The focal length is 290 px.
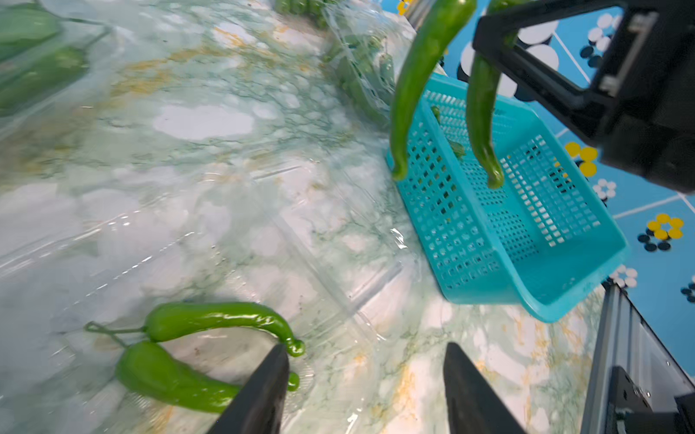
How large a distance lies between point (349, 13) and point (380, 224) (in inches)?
11.90

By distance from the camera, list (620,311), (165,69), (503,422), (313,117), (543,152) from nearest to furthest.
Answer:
(503,422)
(165,69)
(313,117)
(543,152)
(620,311)

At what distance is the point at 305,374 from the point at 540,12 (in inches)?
9.79

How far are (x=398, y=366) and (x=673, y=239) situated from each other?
2.012 ft

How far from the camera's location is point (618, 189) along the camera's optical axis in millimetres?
546

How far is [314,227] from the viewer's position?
283mm

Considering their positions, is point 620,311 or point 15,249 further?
point 620,311

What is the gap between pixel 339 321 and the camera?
256mm

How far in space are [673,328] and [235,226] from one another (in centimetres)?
80.4

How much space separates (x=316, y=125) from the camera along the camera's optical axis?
0.347m

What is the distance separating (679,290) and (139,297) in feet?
2.712

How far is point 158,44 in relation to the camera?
0.930 feet

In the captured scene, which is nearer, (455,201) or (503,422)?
(503,422)

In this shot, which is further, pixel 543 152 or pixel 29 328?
pixel 543 152

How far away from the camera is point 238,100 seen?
0.995 ft

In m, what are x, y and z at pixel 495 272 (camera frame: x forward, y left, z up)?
(0.245, -0.125, -0.043)

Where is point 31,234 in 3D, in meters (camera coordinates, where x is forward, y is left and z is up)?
(0.182, 0.185, -0.009)

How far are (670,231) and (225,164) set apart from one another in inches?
29.48

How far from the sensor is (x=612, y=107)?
0.351 ft

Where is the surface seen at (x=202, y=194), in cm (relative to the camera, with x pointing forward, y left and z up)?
(24.2, 11.7, 1.8)

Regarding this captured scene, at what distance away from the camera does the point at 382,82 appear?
382 mm

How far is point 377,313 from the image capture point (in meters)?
0.277

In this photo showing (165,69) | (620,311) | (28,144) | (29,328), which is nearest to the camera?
(29,328)
